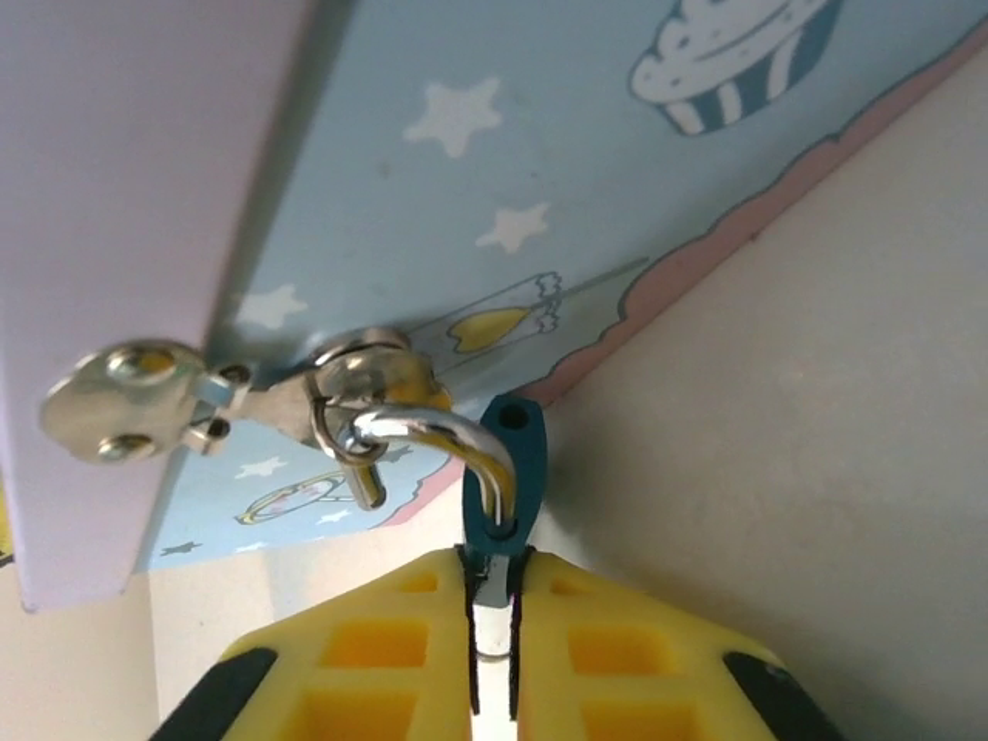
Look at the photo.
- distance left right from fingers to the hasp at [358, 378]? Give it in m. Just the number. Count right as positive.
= -0.015
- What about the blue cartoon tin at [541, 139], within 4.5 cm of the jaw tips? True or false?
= False
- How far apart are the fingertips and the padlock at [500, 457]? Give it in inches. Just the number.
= 1.2
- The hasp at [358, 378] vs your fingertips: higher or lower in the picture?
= Higher
